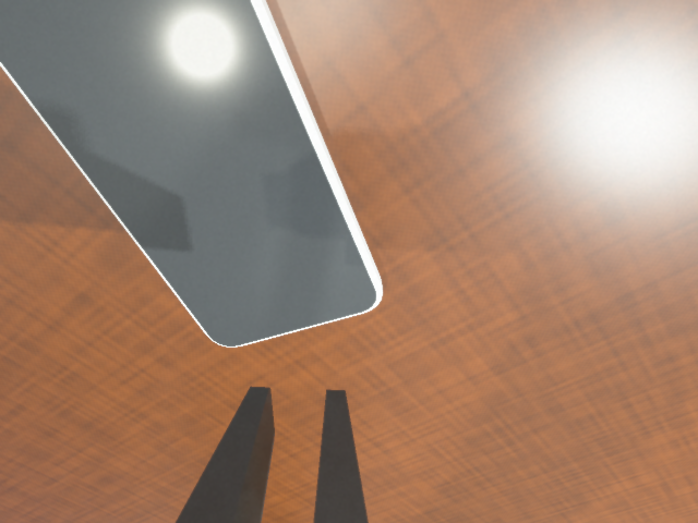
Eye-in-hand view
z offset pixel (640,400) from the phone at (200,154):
0.072 m.
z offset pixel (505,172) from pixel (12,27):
0.029 m.
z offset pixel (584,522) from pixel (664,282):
0.102 m.
